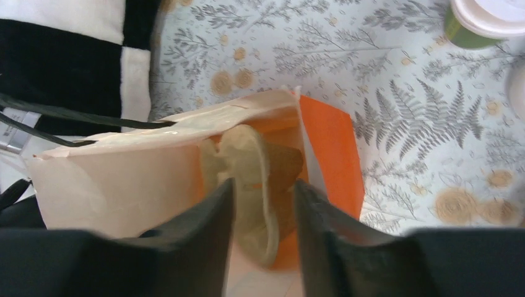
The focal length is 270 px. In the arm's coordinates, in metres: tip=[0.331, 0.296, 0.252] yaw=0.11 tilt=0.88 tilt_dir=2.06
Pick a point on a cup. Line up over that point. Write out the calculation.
Cup: at (483, 21)
Where the gripper would land: (337, 152)
Error right in the picture ≈ 0.129 m
Error up in the picture ≈ 0.114 m
Picture right, in the arm's axes = (cos(yaw), sin(yaw)) = (cos(0.11), sin(0.11)) = (0.994, 0.110)
Picture up, in the arm's axes = (-sin(yaw), cos(yaw)) = (-0.110, 0.994)
Move = error right × picture right + error up × picture up = 0.129 × (0.994, 0.110) + 0.114 × (-0.110, 0.994) = (0.116, 0.128) m
Target = tip + move = (0.331, 0.296) + (0.116, 0.128) = (0.447, 0.424) m
Distance to move = √(0.116² + 0.128²) = 0.173 m
Lined up to begin with (within 0.02 m)? 0.173 ≥ 0.02, so no
